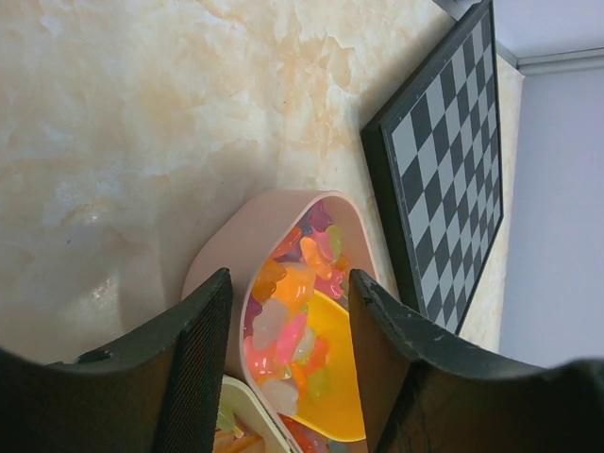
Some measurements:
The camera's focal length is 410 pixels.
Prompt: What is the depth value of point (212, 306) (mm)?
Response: Estimated at 109 mm.

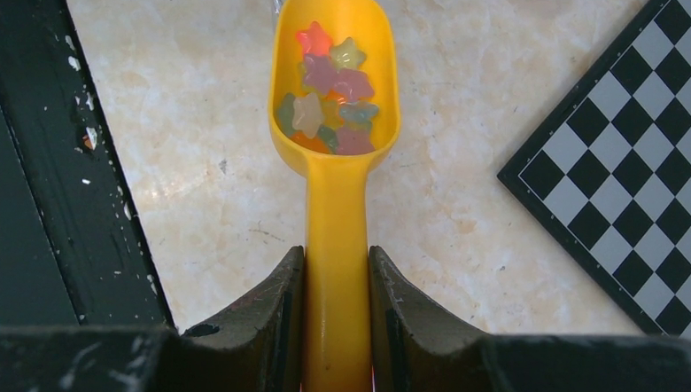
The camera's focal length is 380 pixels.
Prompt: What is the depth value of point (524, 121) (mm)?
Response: Estimated at 377 mm.

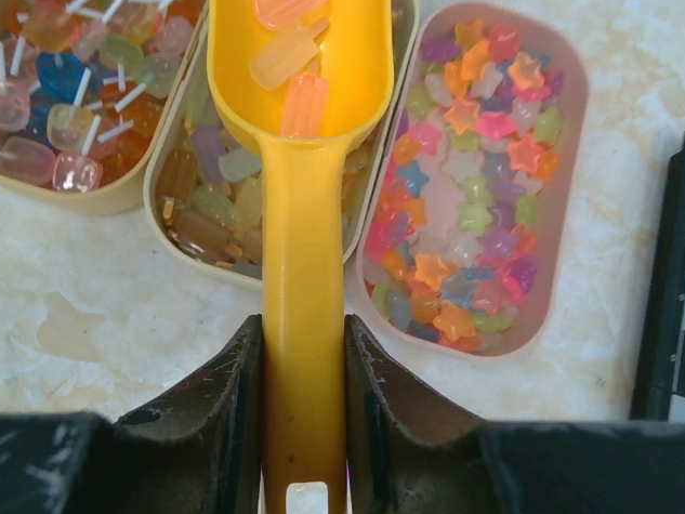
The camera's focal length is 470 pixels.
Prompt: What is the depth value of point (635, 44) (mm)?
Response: Estimated at 326 mm.

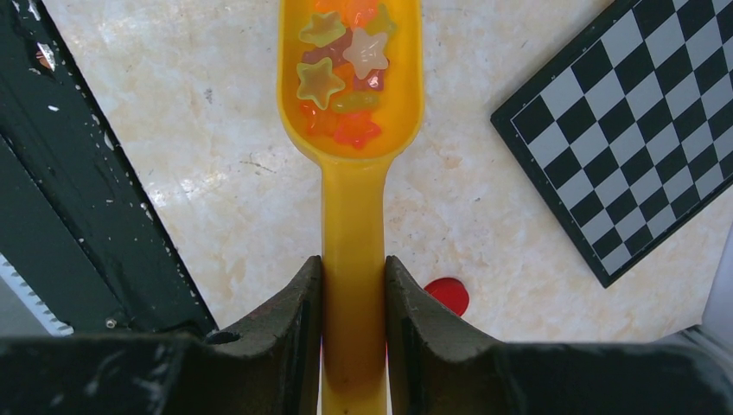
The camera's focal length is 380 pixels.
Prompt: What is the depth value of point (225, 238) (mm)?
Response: Estimated at 351 mm.

